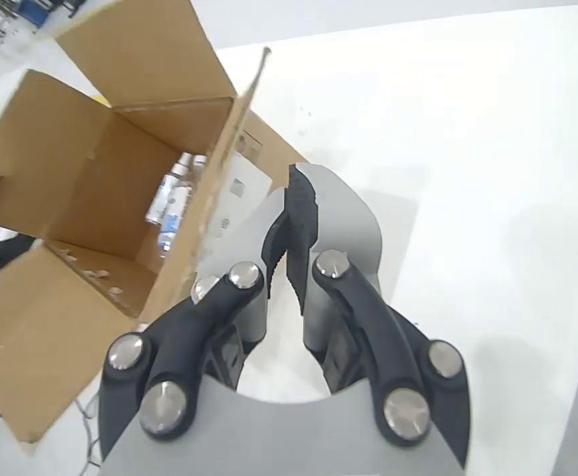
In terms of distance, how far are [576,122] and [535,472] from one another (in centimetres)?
29.8

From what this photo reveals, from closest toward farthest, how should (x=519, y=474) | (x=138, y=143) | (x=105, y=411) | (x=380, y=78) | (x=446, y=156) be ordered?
(x=105, y=411) → (x=519, y=474) → (x=446, y=156) → (x=380, y=78) → (x=138, y=143)

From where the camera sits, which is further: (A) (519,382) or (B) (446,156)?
(B) (446,156)

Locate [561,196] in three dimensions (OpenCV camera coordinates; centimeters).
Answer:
(24.3, -3.5, 27.2)

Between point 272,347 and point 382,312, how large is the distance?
0.337 metres

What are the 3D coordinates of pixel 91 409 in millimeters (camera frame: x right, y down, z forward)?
(-874, 759, 1487)

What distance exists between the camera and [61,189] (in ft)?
1.554

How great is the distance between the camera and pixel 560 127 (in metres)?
0.282

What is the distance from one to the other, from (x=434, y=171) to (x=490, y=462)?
0.853 feet

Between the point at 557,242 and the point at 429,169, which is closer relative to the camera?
the point at 557,242

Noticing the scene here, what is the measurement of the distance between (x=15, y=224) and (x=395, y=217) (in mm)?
515

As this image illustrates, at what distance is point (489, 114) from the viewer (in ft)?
1.059

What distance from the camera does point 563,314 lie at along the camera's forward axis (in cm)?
25.3

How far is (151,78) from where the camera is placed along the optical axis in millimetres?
355

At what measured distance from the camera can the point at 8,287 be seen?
41.7 centimetres

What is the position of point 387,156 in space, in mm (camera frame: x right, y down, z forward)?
(115, -96, 378)

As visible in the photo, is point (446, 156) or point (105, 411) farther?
point (446, 156)

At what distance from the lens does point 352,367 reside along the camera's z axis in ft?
0.269

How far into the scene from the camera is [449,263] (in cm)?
31.1

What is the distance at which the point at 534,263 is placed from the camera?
10.74 inches

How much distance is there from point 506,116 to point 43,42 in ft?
20.157

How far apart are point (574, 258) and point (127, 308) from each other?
1.391 ft

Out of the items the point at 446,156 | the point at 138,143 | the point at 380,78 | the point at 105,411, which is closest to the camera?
the point at 105,411
